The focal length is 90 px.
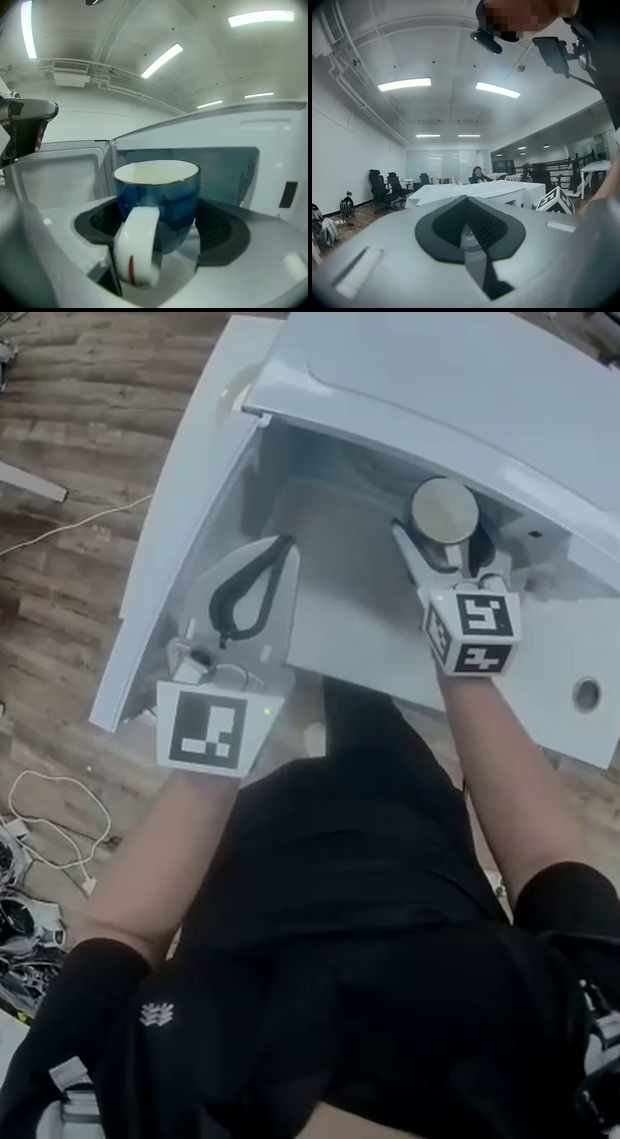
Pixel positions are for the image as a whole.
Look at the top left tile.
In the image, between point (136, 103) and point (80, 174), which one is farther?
point (136, 103)

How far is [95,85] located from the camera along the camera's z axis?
7.755 ft

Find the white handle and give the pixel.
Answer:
(136, 253)

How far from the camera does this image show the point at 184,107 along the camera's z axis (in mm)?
5283

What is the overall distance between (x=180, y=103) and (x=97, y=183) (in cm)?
607.2

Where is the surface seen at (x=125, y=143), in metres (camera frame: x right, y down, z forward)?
(-0.070, -0.026, 0.217)

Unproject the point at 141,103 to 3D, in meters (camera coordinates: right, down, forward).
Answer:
(-0.536, -2.157, 3.546)

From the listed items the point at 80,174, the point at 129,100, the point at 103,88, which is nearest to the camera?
the point at 80,174

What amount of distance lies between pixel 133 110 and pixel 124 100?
542mm

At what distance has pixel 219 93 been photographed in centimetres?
376.3

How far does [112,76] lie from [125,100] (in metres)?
0.96

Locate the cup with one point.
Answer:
[160,198]

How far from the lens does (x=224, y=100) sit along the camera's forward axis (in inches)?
147.05

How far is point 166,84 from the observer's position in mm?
3574

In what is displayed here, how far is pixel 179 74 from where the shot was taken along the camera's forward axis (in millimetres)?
2866

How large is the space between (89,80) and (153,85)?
268.9 cm

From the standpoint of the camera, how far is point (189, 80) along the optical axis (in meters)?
3.18

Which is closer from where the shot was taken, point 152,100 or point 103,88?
point 103,88

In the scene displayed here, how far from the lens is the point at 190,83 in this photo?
10.970 feet
